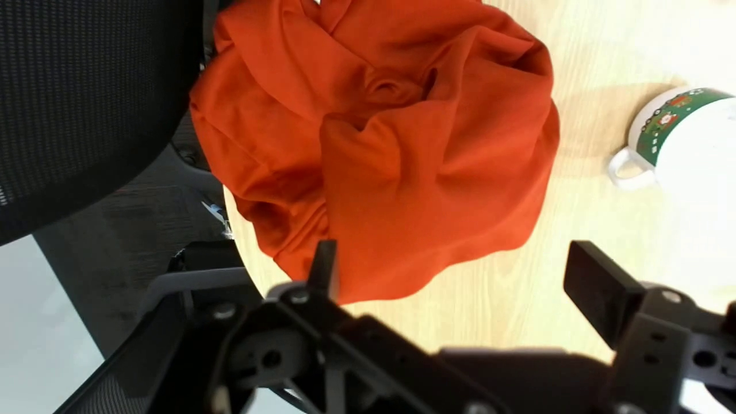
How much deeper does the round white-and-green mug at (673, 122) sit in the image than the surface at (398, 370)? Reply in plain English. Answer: Relative to the camera, the round white-and-green mug at (673, 122) is deeper than the surface at (398, 370) by 36.2 cm.
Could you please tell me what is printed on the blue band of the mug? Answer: The band is green, not blue, with small festive-looking figures.
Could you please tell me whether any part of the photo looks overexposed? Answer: Yes, the right side is very bright and washed out.
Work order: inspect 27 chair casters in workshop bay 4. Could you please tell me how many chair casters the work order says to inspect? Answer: The work order says to inspect 27 chair casters.
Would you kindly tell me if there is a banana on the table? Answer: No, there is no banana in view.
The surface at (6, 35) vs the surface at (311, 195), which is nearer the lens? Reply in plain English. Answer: Comparing how far the surface at (6, 35) and the surface at (311, 195) are from the camera, the nearer is the surface at (6, 35).
